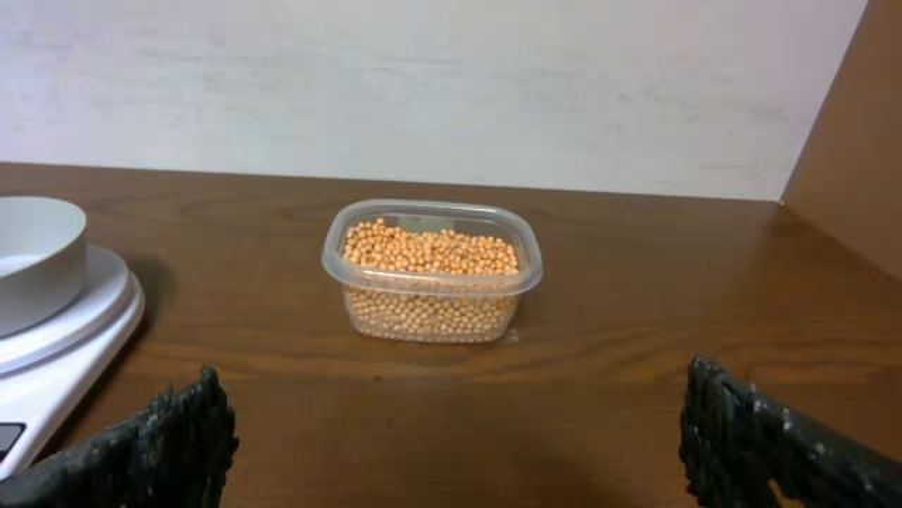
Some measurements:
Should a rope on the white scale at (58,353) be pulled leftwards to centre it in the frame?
no
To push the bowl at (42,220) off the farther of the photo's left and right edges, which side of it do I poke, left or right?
left
